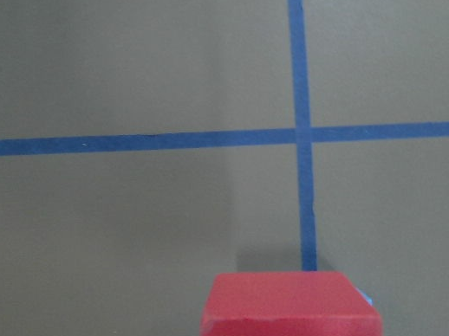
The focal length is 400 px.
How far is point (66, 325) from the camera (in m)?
0.24
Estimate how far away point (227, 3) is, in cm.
25.0
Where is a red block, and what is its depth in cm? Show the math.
Location: (276, 327)
Edges: (201, 327), (380, 327)
Apparent size = 380 − 201 = 179 px
True size ≈ 6.8 cm
Depth = focal length × true size ÷ apparent size = 400 × 6.8 ÷ 179 = 15.2 cm
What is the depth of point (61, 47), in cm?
24.3
